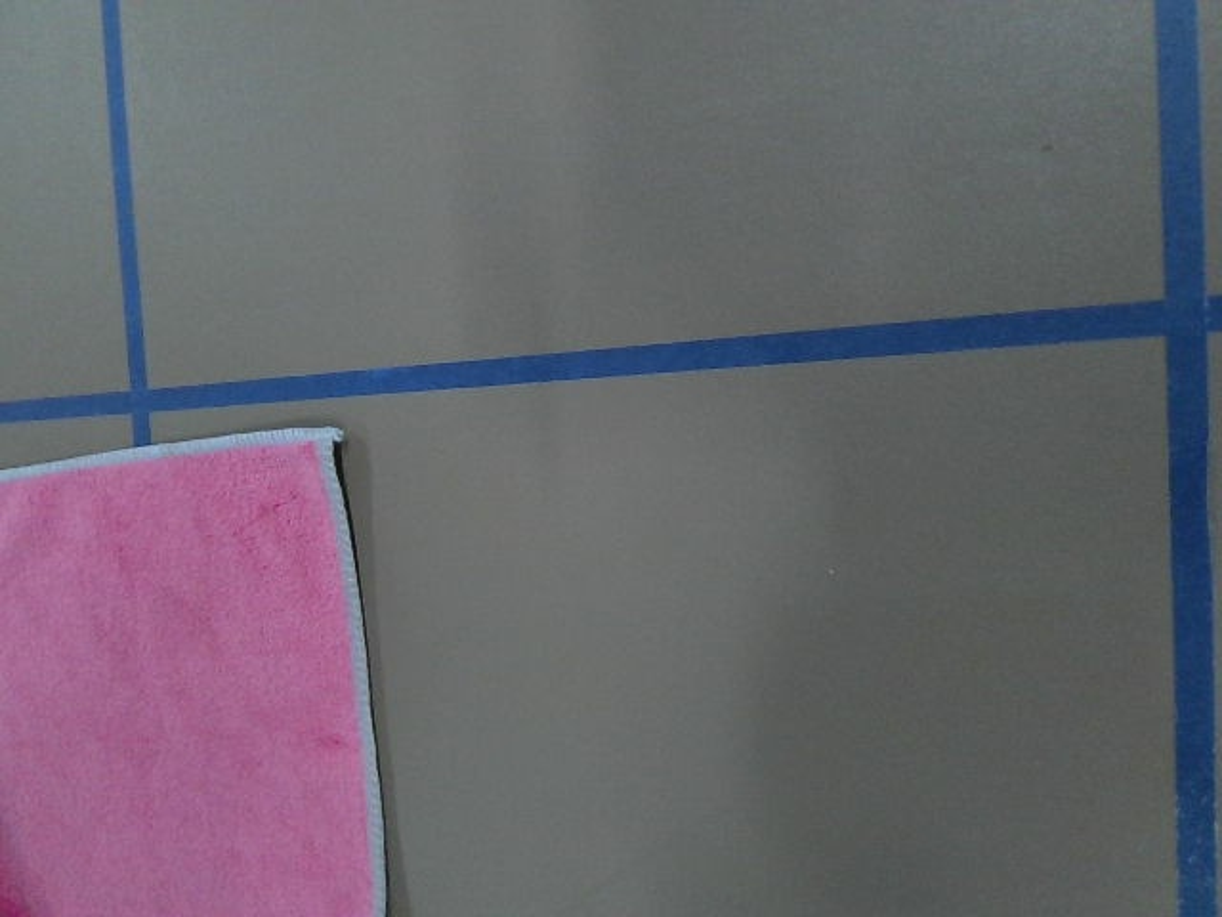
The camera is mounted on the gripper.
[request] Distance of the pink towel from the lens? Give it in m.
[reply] 0.380
